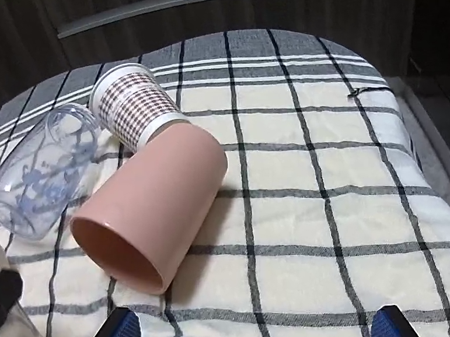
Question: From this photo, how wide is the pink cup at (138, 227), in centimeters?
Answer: 6.5 cm, roughly.

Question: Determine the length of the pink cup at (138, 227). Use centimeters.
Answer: About 12.0 cm, I think.

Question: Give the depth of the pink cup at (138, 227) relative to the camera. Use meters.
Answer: Somewhere near 0.188 m.

